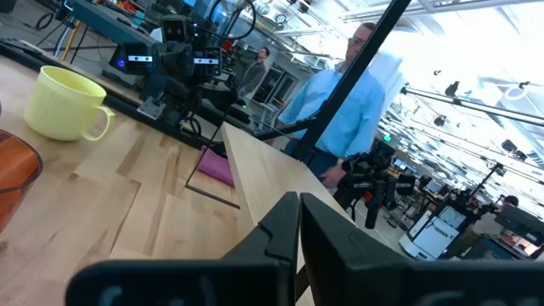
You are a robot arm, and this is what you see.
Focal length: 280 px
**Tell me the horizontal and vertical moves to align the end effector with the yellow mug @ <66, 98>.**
Left by 30.9 cm / up by 0.0 cm.

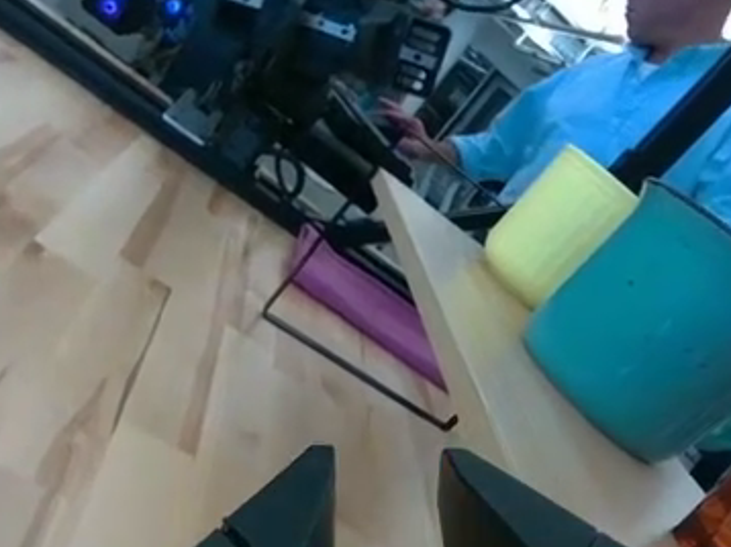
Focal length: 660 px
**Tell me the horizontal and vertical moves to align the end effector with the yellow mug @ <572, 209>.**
Right by 13.9 cm / up by 0.4 cm.

